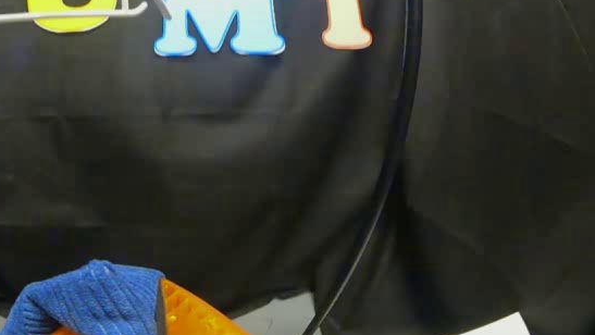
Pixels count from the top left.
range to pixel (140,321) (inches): 4
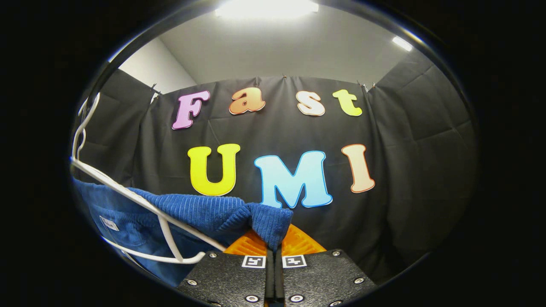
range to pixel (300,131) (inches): 32
